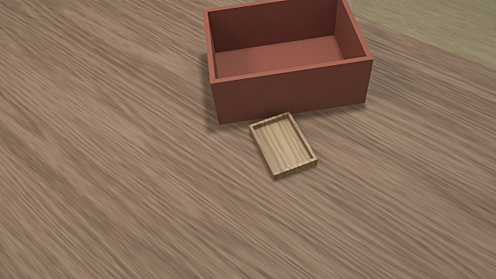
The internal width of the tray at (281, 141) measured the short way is 48 mm.
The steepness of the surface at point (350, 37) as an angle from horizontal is 90 degrees.
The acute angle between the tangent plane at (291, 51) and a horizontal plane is 0 degrees.
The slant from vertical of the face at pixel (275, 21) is 0 degrees.
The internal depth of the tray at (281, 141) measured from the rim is 8 mm.
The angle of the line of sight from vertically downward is 38 degrees.
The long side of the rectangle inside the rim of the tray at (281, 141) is 74 mm.
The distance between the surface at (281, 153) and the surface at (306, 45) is 198 mm.
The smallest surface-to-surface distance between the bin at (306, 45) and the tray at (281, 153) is 5 mm.
